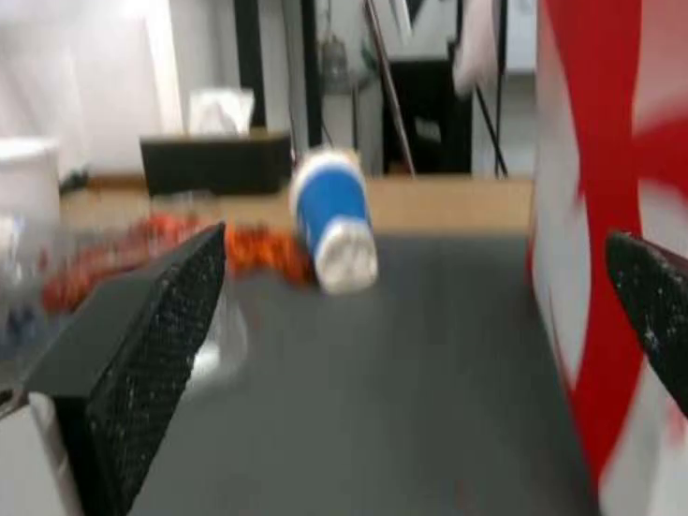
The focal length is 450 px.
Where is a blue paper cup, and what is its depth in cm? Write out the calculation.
Position in the image: (328, 195)
Endpoints: (297, 226), (369, 214)
Span in pixels = √((369 - 297)² + (226 - 214)²) = 73 px
Actual span ≈ 8.1 cm
Depth = focal length × actual span / span in pixels = 450 × 8.1 / 73 = 49.9 cm
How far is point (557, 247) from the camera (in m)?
0.285
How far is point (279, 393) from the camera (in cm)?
32.8
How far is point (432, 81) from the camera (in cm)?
259.2
